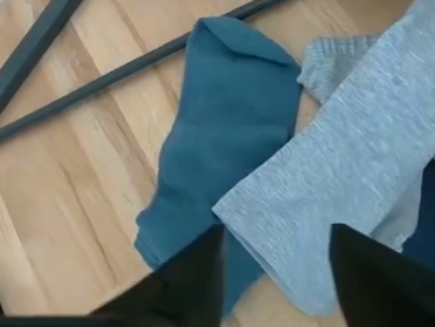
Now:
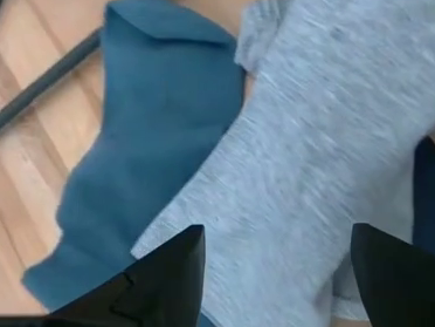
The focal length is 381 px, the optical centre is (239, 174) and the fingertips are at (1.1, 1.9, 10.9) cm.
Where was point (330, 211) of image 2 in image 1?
[382, 188]
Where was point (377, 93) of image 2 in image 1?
[416, 120]
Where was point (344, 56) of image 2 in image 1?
[398, 95]
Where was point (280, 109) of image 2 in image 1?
[346, 121]
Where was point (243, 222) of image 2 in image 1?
[308, 192]
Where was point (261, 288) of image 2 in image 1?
[315, 239]
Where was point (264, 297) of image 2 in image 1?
[318, 245]
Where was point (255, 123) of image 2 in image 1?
[323, 128]
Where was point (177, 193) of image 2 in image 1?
[253, 170]
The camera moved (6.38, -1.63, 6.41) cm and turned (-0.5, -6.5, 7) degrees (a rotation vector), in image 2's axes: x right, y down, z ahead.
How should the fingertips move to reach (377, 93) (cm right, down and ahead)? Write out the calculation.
In image 1: (416, 120)
Lens distortion: small
Without the rotation = (416, 120) rotated by (0.5, 6.5, -7) degrees = (463, 88)
Parallax in x = 463 - 377 = 86 px
Pixels from centre = 463 - 239 = 224 px
Depth = (focal length · move right - pixels from centre · move ahead) / parallax = (381 · 6.38 - 224 · 6.41) / 86 = (2430.78 - 1435.84) / 86 = 994.94 / 86 = 11.6 cm
Right of the camera = (x - centre x) · depth / focal length = (377 - 239) · 11.6 / 381 = 4.2 cm
Down from the camera = (y - centre y) · depth / focal length = (93 - 174) · 11.6 / 381 = -2.5 cm
From the fingertips = (right, down, depth) - fingertips = (4.2, -2.5, 11.6) - (1.1, 1.9, 10.9) = (3.1, -4.4, 0.7) cm
Between the fingers? no
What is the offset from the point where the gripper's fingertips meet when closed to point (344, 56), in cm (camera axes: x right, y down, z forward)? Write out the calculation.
In image 1: (398, 95)
Lens distortion: small
Without the rotation = (398, 95) rotated by (0.5, 6.5, -7) degrees = (440, 64)
Parallax in x = 440 - 344 = 96 px
Pixels from centre = 440 - 239 = 201 px
Depth = (focal length · move right - pixels from centre · move ahead) / parallax = (381 · 6.38 - 201 · 6.41) / 96 = (2430.78 - 1288.41) / 96 = 1142.37 / 96 = 11.9 cm
Right of the camera = (x - centre x) · depth / focal length = (344 - 239) · 11.9 / 381 = 3.3 cm
Down from the camera = (y - centre y) · depth / focal length = (56 - 174) · 11.9 / 381 = -3.7 cm
From the fingertips = (right, down, depth) - fingertips = (3.3, -3.7, 11.9) - (1.1, 1.9, 10.9) = (2.2, -5.6, 1.0) cm
Between the fingers? no
